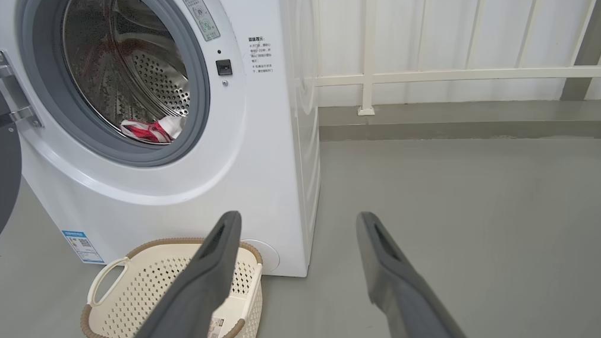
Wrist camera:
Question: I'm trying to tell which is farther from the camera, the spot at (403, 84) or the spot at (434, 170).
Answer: The spot at (403, 84)

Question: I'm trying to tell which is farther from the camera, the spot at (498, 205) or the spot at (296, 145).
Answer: The spot at (498, 205)

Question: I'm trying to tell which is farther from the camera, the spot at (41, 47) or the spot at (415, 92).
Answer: The spot at (415, 92)

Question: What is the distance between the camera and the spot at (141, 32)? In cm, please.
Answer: About 76.0 centimeters

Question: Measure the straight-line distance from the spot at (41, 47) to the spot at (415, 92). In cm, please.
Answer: About 128.0 centimeters

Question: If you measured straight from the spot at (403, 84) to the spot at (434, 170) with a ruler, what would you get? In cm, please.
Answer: About 50.3 centimeters

